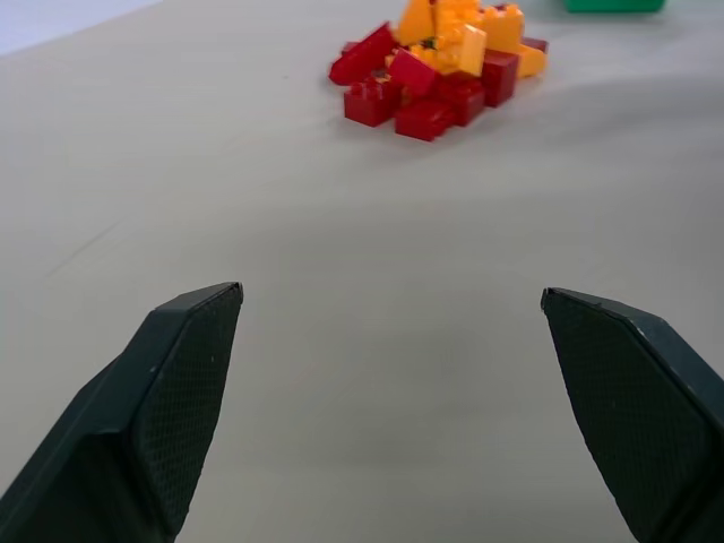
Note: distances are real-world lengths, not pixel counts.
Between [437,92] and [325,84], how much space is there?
102mm

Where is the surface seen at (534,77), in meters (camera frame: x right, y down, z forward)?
(0.128, -0.144, 0.326)

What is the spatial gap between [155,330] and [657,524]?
0.267 feet

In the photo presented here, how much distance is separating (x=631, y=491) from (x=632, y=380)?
0.057 ft

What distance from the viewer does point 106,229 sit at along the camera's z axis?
0.769 feet

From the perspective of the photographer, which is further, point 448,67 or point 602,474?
point 448,67

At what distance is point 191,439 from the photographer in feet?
0.24

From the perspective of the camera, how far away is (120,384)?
0.202 feet

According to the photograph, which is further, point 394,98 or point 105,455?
point 394,98

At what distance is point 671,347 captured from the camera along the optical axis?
6.8 centimetres

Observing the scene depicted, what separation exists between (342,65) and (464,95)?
0.327 ft

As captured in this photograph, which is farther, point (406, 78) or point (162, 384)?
point (406, 78)

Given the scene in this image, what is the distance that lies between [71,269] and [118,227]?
33 millimetres

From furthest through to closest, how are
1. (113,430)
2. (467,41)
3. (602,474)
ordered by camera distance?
(467,41) → (602,474) → (113,430)

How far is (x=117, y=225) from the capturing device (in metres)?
0.24

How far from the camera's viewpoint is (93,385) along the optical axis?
2.48 inches

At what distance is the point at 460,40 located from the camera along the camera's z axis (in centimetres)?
26.5

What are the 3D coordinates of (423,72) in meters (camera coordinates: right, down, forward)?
(0.038, -0.122, 0.270)

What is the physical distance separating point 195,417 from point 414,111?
24.0 centimetres

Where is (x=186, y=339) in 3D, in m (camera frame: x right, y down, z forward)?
(-0.027, 0.010, 0.069)

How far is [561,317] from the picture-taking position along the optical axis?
9.4cm

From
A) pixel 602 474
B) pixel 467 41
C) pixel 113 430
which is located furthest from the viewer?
pixel 467 41

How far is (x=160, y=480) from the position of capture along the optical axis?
63 mm
